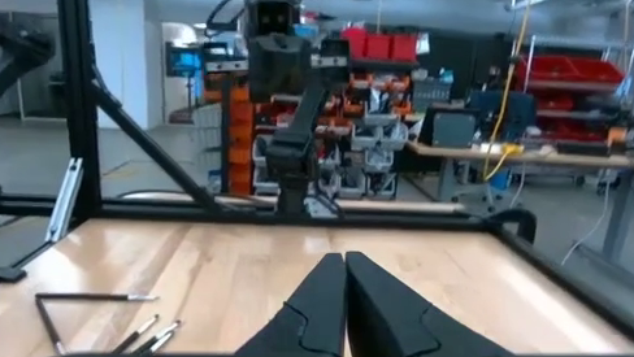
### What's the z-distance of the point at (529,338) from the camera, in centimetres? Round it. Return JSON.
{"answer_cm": 46}

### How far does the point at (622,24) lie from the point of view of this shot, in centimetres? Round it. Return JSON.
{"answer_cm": 489}

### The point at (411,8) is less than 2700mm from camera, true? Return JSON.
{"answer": false}

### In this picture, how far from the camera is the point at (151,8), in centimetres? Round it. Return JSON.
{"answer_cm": 488}

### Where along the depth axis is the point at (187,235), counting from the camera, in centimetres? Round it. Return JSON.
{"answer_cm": 67}

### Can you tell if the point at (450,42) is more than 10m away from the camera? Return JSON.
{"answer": false}

